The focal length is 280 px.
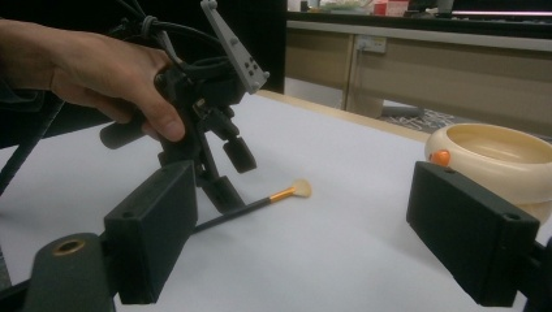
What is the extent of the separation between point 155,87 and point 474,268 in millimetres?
218

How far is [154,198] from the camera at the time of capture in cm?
7.1

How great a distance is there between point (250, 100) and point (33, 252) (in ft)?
1.507

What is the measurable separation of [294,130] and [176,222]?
1.396 ft

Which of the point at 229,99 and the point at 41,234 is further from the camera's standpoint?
the point at 41,234

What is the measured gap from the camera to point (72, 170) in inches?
14.90

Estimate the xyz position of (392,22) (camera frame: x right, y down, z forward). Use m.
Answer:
(0.442, -0.505, 1.066)

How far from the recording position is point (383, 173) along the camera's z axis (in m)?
0.377

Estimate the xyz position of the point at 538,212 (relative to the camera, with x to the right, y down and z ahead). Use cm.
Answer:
(19.8, 4.3, 21.2)

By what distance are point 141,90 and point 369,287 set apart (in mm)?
237

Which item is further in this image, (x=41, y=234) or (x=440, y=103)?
(x=440, y=103)

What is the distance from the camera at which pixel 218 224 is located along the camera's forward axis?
0.963 ft

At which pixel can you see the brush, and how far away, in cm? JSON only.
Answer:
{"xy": [274, 196], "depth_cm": 32.5}

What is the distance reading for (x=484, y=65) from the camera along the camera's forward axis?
1345 millimetres

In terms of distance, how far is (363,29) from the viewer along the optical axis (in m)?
1.561

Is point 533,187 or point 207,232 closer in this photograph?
point 533,187

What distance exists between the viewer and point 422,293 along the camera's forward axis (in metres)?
0.225

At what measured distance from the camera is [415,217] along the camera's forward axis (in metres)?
0.096
